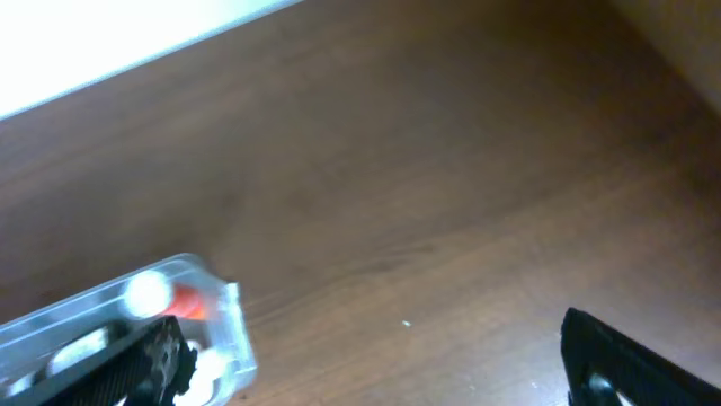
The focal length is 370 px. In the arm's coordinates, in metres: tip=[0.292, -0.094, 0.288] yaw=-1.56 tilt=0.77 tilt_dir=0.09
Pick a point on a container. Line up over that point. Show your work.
Container: at (36, 334)
Where the gripper would land: (379, 331)
Gap right in the picture: about -0.332 m
Gap up in the picture: about -0.006 m
Picture right, in the arm's axes = (cos(yaw), sin(yaw)) = (cos(-1.56), sin(-1.56)) = (0.011, -1.000)
Picture up, in the arm's axes = (-sin(yaw), cos(yaw)) = (1.000, 0.011)
Move = gap right * picture right + gap up * picture up = -0.332 * (0.011, -1.000) + (-0.006) * (1.000, 0.011) = (-0.010, 0.332) m
Target = tip + move = (0.292, -0.094) + (-0.010, 0.332) = (0.282, 0.238) m
Length of the move = sqrt((-0.010)^2 + 0.332^2) = 0.332 m
Lined up to begin with (within 0.02 m)? 0.332 >= 0.02, so no
